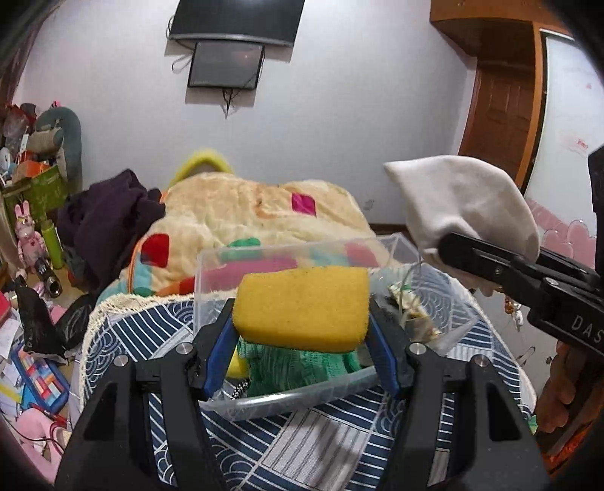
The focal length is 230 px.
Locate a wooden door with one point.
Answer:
(502,109)

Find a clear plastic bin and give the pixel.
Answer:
(286, 403)

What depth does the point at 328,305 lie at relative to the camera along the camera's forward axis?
4.01 inches

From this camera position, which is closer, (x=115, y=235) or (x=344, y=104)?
(x=115, y=235)

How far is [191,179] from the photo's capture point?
68.4cm

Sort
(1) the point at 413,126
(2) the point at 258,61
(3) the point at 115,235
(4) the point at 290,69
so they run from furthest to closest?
(1) the point at 413,126 → (4) the point at 290,69 → (2) the point at 258,61 → (3) the point at 115,235

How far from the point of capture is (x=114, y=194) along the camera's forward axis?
1.472 ft

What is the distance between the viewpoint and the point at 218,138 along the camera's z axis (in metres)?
1.221

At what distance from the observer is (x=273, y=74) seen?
3.588 ft

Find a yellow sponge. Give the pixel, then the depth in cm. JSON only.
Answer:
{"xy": [302, 308], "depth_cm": 10.1}

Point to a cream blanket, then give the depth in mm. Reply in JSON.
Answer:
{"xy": [242, 215], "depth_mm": 623}

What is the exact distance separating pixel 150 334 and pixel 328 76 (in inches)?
61.60

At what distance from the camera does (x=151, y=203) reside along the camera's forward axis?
0.515 meters

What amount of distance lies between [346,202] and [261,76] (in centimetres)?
95.7

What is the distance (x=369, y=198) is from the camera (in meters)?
1.846

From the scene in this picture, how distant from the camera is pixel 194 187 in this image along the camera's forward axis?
0.648 meters

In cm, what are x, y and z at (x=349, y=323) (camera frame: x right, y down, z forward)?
(2.1, 3.5, 9.6)

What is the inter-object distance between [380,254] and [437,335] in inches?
5.92

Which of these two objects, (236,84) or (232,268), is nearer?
(232,268)

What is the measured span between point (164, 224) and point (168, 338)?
15.95 inches

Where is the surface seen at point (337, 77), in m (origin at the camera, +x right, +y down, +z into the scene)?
(0.224, -1.081, 1.207)
